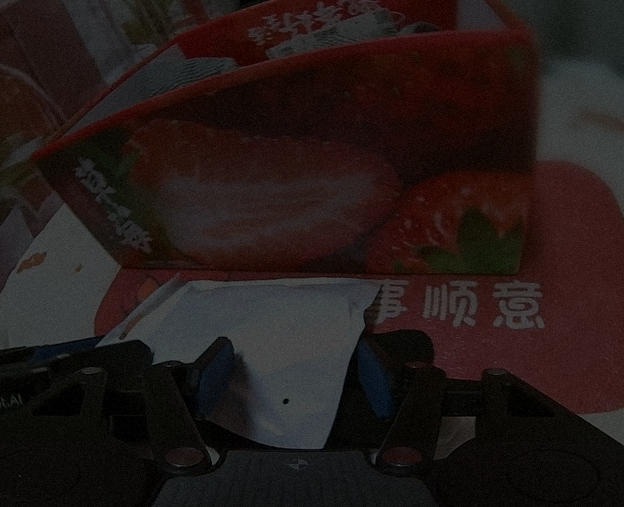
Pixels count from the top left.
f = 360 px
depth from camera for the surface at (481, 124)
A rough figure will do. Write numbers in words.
Five inches

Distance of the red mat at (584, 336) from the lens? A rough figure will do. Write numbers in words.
Six inches

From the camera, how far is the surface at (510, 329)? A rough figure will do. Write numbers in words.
Six inches

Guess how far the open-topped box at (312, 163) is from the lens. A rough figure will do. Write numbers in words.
Six inches

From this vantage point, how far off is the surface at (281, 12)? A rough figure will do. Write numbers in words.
Twelve inches

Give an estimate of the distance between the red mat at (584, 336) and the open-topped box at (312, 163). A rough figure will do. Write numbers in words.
Six inches

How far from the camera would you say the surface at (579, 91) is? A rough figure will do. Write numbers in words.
Eleven inches

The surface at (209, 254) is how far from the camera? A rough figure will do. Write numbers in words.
Nine inches

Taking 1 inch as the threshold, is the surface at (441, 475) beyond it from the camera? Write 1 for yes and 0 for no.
1

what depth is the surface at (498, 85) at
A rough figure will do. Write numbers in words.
Four inches

